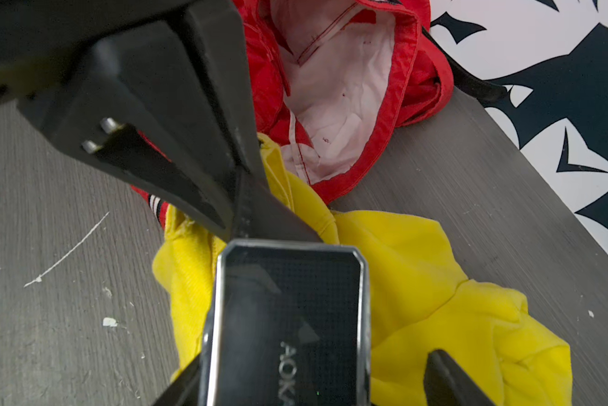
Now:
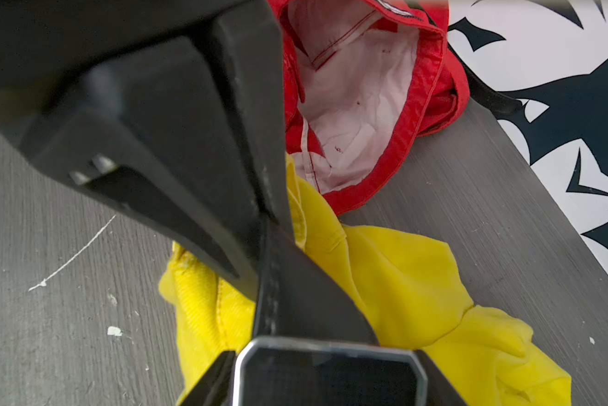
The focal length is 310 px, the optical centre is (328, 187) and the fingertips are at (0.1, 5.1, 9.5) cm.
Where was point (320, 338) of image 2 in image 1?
[280, 239]
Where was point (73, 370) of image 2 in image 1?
[69, 360]
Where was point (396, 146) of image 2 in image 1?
[380, 130]
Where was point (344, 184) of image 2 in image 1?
[334, 173]
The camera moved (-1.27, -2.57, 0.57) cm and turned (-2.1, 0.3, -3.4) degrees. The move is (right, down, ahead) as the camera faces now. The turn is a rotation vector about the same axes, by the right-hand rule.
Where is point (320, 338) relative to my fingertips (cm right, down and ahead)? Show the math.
Match in image 1: (280, 239)
Lens distortion: small
Corrected for the turn = (280, 239) rotated by (2.1, -0.3, 3.4) degrees = (276, 224)
Parallax in y = 224 - 338 = -114 px
Pixels from centre = 224 - 187 = 37 px
Depth = (focal length * move down - pixels from centre * move ahead) / parallax = (310 * (-2.57) - 37 * 0.57) / (-114) = (-796.7 - 21.09) / (-114) = -817.79 / (-114) = 7.2 cm
Right of the camera ≈ -0.2 cm
Down from the camera ≈ 3.3 cm
Offset = (right, down, depth) - fingertips = (-0.2, 3.3, 7.2) - (0.1, 5.1, 9.5) = (-0.3, -1.8, -2.3) cm
Is that point where the fingertips would close? no
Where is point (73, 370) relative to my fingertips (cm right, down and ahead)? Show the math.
Match in image 1: (69, 360)
Lens distortion: small
Corrected for the turn = (69, 360) rotated by (2.1, -0.3, 3.4) degrees = (62, 331)
Parallax in y = 331 - 370 = -39 px
Pixels from centre = 331 - 187 = 144 px
Depth = (focal length * move down - pixels from centre * move ahead) / parallax = (310 * (-2.57) - 144 * 0.57) / (-39) = (-796.7 - 82.08) / (-39) = -878.78 / (-39) = 22.5 cm
Right of the camera ≈ -18.6 cm
Down from the camera ≈ 12.4 cm
Offset = (right, down, depth) - fingertips = (-18.6, 12.4, 22.5) - (0.1, 5.1, 9.5) = (-18.7, 7.3, 13.0) cm
Is that point where the fingertips would close? no
